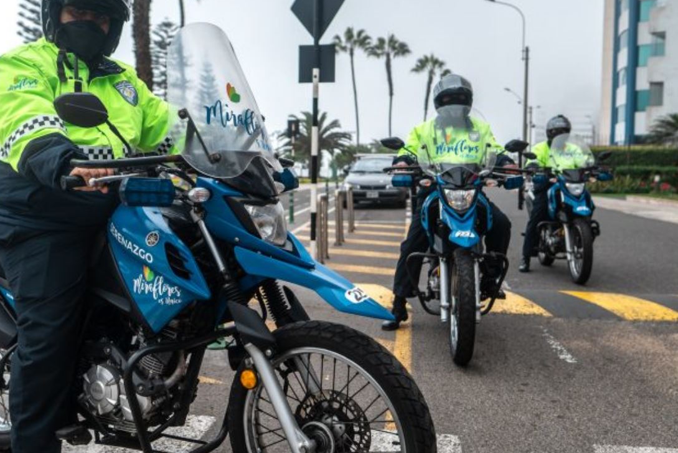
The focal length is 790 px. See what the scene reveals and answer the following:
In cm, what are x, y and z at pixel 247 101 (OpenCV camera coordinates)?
(-33, -44, 279)

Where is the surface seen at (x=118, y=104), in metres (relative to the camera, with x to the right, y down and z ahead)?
(-0.86, -0.48, 3.05)

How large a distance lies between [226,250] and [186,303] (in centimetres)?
23

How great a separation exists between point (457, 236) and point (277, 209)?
283cm

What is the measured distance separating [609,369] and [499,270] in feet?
3.60

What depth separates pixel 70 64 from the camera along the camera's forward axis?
2.94 meters

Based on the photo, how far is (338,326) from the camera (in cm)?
262

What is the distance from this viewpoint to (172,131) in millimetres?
2760

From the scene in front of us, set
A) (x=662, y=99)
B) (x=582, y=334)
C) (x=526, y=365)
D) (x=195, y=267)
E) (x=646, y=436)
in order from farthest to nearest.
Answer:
(x=662, y=99)
(x=582, y=334)
(x=526, y=365)
(x=646, y=436)
(x=195, y=267)

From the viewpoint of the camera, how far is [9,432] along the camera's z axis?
3.47 m

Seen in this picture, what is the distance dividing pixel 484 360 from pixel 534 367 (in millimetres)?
344

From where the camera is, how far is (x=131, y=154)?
2899 mm

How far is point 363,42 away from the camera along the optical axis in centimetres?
8061

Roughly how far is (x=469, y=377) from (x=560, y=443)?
121cm

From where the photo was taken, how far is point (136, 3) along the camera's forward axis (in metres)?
23.4

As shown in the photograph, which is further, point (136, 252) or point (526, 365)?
point (526, 365)

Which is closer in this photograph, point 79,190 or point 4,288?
point 79,190

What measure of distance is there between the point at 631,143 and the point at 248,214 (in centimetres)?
5673

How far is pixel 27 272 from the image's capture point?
2.81 m

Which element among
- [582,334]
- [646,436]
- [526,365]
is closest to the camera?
[646,436]

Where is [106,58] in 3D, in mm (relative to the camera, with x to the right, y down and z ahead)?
(-929, -669, 3119)

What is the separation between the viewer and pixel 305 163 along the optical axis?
6854 cm

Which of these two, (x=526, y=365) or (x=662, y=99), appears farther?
(x=662, y=99)
